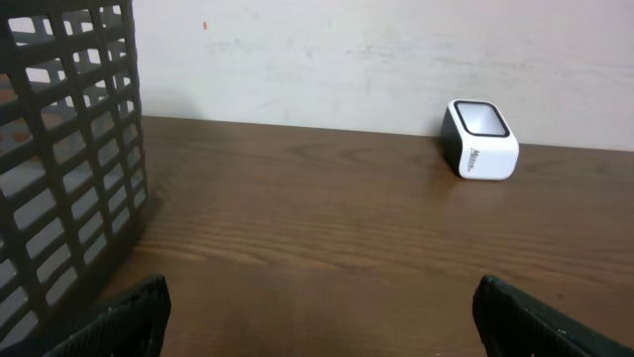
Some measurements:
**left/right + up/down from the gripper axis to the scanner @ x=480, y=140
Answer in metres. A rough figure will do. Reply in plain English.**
To center the scanner @ x=480, y=140 on the tool axis, the gripper moves 0.23 meters right and 0.08 meters down.

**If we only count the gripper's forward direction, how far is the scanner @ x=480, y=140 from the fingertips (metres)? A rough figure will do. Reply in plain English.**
The axial distance from the jaws to the scanner @ x=480, y=140 is 0.37 meters.

